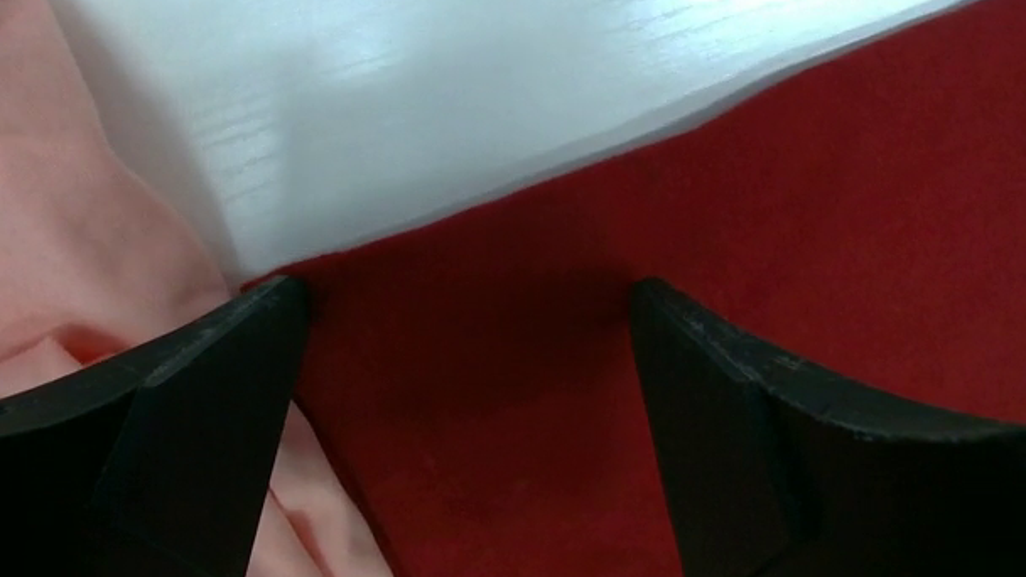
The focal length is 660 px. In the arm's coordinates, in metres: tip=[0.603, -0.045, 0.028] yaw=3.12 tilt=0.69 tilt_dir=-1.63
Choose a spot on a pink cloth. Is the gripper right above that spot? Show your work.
Pink cloth: pixel (75, 267)
Going straight down, the gripper lands at: (464, 281)
Gap right in the picture ≈ -0.074 m
Gap up in the picture ≈ 0.010 m
Picture right, in the arm's axes = (cos(yaw), sin(yaw)) = (cos(3.12), sin(3.12)) = (-1.000, 0.022)
Picture up, in the arm's axes = (-sin(yaw), cos(yaw)) = (-0.022, -1.000)
Move = gap right * picture right + gap up * picture up = -0.074 * (-1.000, 0.022) + 0.010 * (-0.022, -1.000) = (0.074, -0.012) m
Target = tip + move = (0.603, -0.045) + (0.074, -0.012) = (0.677, -0.057) m
Distance to move = sqrt(0.074^2 + (-0.012)^2) = 0.075 m
Lined up (within 0.02 m)? 0.075 >= 0.02, so no
